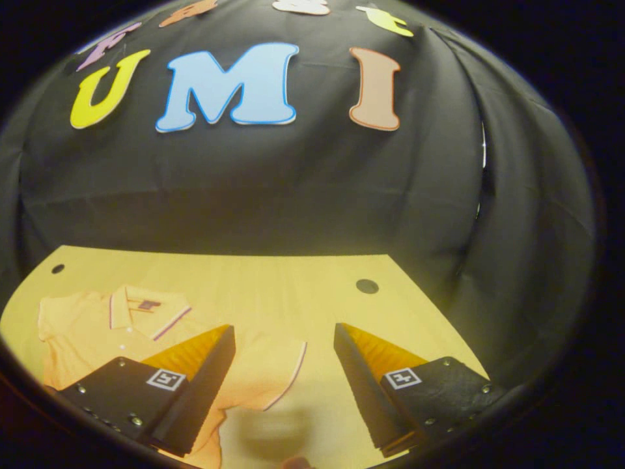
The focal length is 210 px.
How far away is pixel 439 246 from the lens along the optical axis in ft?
1.84

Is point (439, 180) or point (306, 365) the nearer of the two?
point (306, 365)

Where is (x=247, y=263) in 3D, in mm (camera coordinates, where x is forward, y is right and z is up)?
(452, -147, -75)

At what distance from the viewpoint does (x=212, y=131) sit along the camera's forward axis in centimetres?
38.3

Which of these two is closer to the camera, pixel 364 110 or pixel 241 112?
pixel 241 112

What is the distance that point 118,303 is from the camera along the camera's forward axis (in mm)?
235

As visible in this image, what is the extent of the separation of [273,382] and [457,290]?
62.9cm

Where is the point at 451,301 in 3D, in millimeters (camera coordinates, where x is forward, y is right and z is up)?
(551, 474, -242)

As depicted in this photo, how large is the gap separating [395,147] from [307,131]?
23.0cm

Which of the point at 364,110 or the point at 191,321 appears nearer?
the point at 191,321

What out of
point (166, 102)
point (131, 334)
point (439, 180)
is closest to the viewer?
point (131, 334)

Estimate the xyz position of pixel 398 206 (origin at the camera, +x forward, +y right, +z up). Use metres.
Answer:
(0.540, 0.240, 0.086)

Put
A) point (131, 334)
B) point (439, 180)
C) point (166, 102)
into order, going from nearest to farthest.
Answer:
point (131, 334)
point (166, 102)
point (439, 180)

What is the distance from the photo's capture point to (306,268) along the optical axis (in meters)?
0.47

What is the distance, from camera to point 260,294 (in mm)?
365

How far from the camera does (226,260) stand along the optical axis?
452mm

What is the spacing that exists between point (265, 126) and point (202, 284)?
411 millimetres

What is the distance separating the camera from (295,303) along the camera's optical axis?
35.7cm

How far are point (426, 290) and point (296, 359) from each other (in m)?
0.52

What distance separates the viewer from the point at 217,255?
46.5 cm

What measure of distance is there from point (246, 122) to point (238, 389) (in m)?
0.56

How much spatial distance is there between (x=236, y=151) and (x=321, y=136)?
0.20m

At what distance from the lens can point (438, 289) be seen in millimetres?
585
